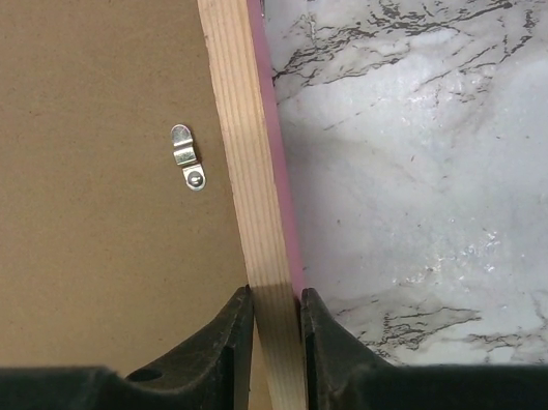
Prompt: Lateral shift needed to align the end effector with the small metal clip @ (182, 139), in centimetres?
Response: left by 3.6

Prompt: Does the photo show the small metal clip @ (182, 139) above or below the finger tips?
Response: above

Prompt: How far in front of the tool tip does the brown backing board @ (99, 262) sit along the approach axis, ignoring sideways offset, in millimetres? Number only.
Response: 25

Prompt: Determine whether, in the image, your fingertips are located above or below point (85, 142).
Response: below

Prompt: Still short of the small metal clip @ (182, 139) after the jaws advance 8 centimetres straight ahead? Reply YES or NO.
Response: NO

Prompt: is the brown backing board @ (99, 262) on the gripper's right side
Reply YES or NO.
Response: NO

